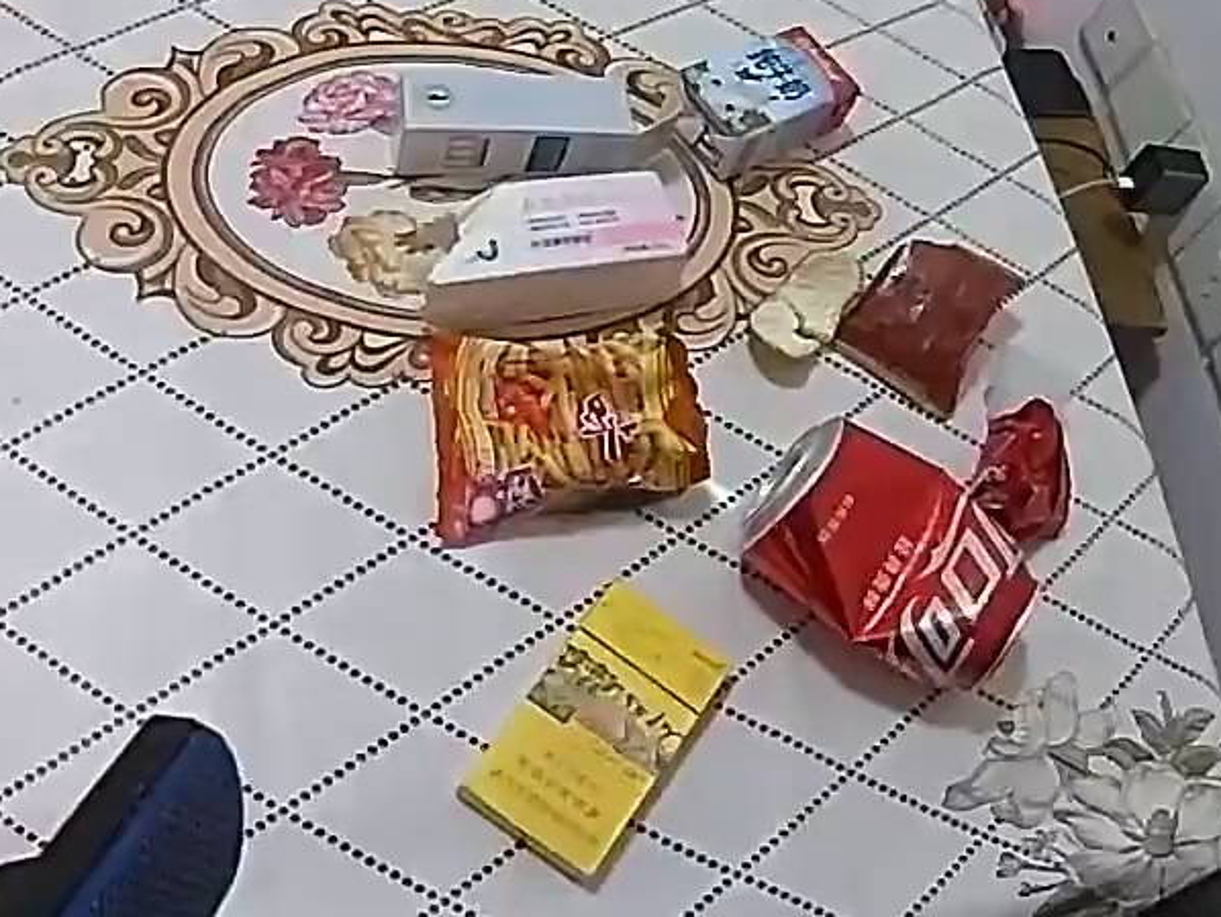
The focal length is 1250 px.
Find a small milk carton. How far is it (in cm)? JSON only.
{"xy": [770, 99], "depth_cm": 57.6}
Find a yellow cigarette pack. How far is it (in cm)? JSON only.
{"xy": [597, 732], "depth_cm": 41.8}
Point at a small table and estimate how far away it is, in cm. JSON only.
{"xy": [92, 405], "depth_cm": 42.2}
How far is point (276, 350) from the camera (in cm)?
46.2
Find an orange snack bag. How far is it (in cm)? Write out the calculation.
Position in the image: (566, 425)
Endpoints: (435, 439), (704, 417)
Size in pixels = sqrt((704 - 435)**2 + (439 - 417)**2) = 270 px
Physical size ~ 10.2 cm
Depth = focal length * physical size / size in pixels = 1250 * 10.2 / 270 = 47.2 cm
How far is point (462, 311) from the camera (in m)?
0.481
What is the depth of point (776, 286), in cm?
56.4
